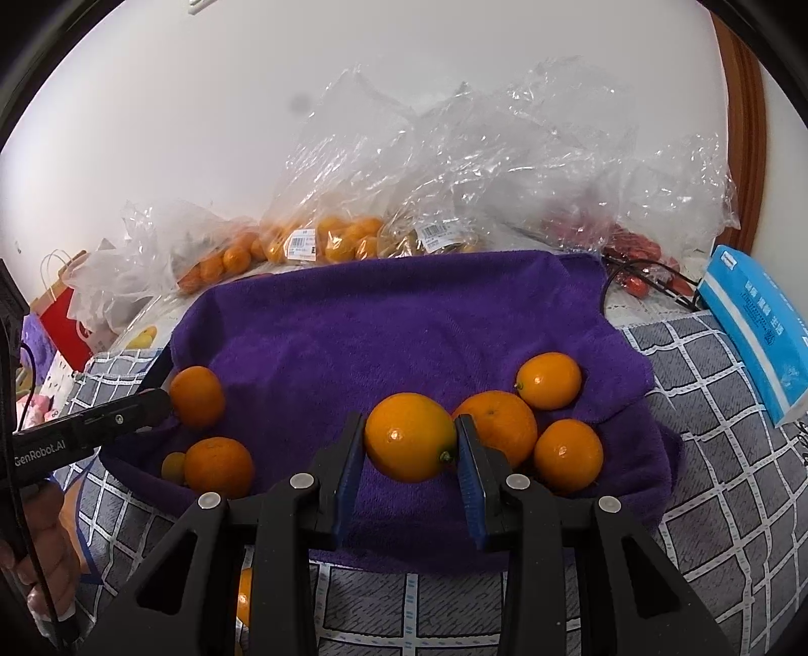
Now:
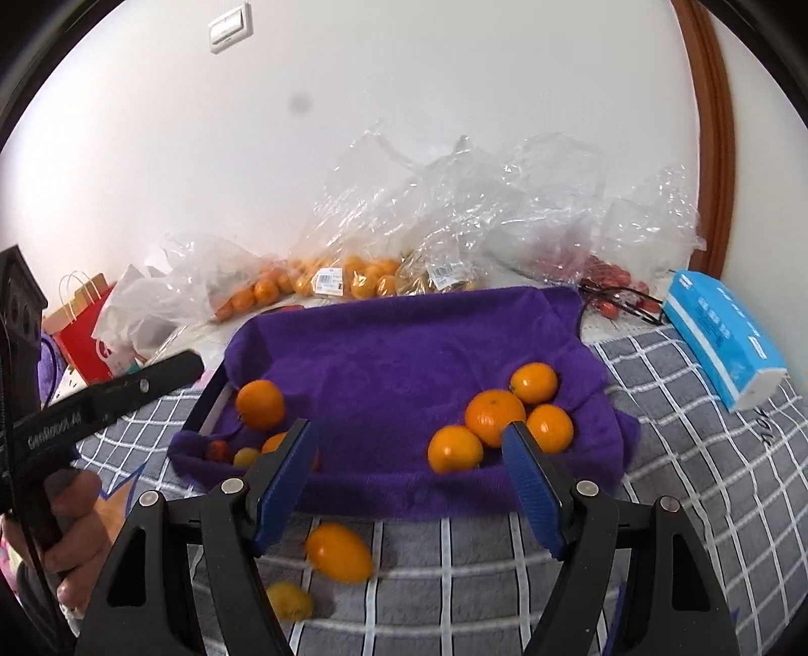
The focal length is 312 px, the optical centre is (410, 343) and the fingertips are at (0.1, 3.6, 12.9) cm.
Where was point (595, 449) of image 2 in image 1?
[631, 482]
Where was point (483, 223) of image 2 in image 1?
[484, 172]
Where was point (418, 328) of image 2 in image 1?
[401, 300]
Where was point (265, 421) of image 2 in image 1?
[198, 418]
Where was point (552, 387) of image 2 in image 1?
[574, 388]
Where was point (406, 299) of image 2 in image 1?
[386, 263]
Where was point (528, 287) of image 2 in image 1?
[541, 251]
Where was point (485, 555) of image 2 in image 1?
[463, 625]
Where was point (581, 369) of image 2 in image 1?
[614, 365]
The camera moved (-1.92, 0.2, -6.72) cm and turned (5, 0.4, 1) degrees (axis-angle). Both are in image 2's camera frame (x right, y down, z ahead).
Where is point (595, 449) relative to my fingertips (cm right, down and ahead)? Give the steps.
Match in image 1: (631, 482)
Lens distortion: too large to triangulate
Depth ≈ 15.2 cm
Right of the camera ≈ 10.9 cm
Down from the camera ≈ 6.3 cm
From the fingertips = (right, down, depth) − fingertips = (10.9, 6.3, 15.2) − (0.1, 3.6, 12.9) = (10.8, 2.7, 2.3) cm
Between the fingers? no
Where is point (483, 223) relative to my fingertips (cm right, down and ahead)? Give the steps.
Match in image 1: (484, 172)
Lens distortion: too large to triangulate
Depth ≈ 32.0 cm
Right of the camera ≈ 8.1 cm
Down from the camera ≈ -13.3 cm
From the fingertips = (right, down, depth) − fingertips = (8.1, -13.3, 32.0) − (0.1, 3.6, 12.9) = (8.0, -16.9, 19.1) cm
Between the fingers? no
